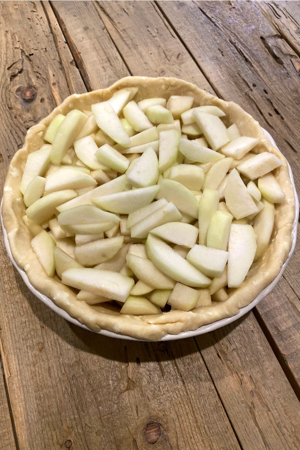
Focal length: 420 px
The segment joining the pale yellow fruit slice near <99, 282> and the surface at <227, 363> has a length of 15.6cm.
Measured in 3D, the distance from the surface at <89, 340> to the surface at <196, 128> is 25.1cm.
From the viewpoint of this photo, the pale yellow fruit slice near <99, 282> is 36.8cm away.
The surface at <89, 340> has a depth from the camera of 42.8cm.
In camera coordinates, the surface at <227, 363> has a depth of 41.7cm.
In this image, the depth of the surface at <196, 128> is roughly 46.5cm.
